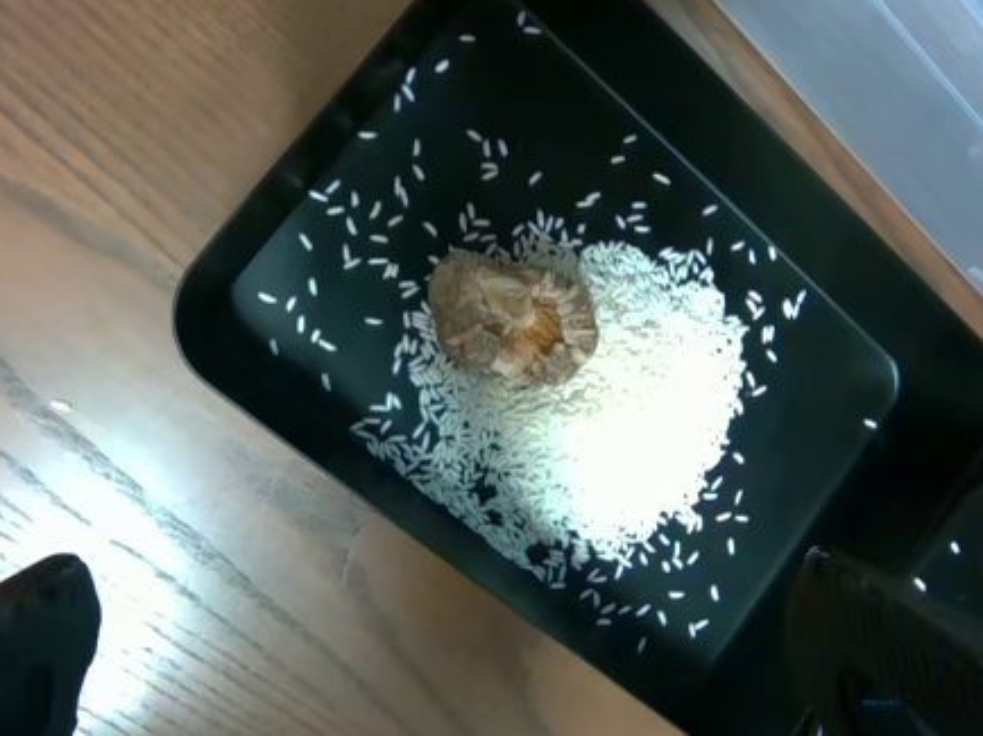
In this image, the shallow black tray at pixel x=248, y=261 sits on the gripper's left.
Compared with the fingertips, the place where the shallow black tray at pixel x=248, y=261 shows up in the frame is higher.
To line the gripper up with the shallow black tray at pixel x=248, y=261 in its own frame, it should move 6.9 cm to the left and 2.0 cm down.
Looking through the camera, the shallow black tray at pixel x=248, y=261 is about 25.8 cm away.
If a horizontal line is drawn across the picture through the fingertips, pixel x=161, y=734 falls below it.
